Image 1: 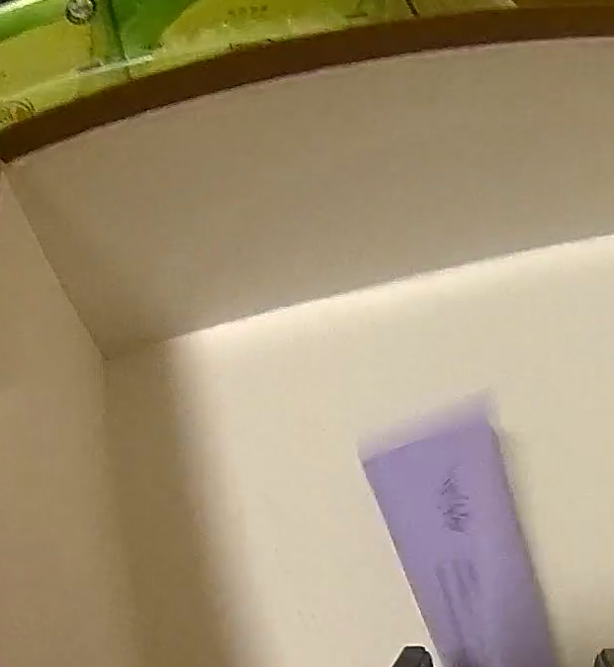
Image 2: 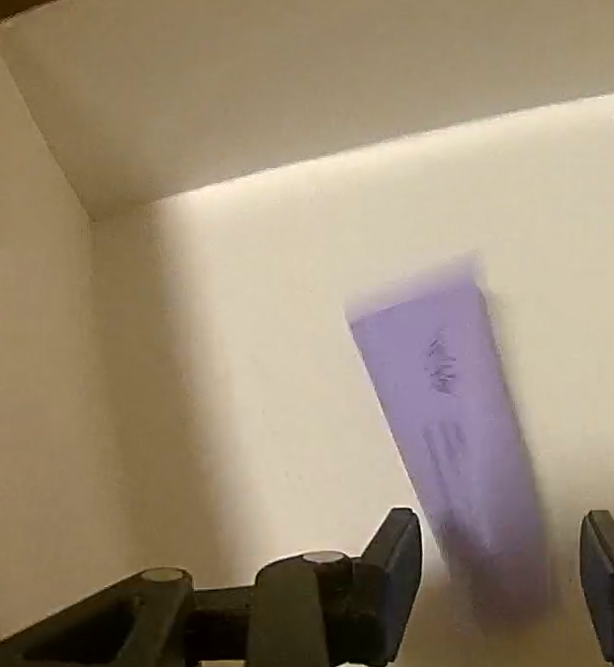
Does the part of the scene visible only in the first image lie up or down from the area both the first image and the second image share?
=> Up.
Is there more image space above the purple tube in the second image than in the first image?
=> No.
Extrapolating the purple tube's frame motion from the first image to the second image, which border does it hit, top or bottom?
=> Top.
